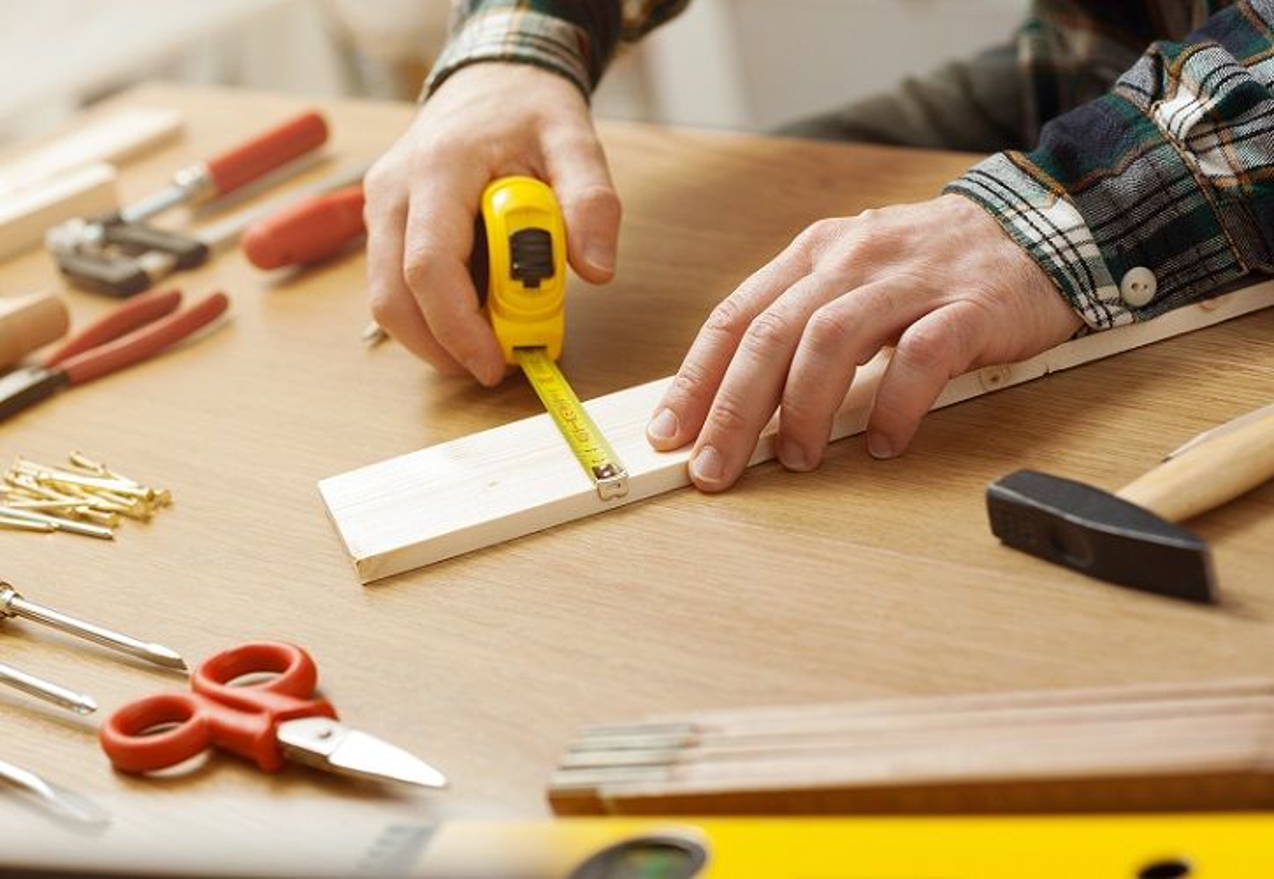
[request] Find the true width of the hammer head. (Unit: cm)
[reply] roughly 3.0 centimeters
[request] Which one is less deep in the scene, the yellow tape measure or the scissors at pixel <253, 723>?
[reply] the scissors
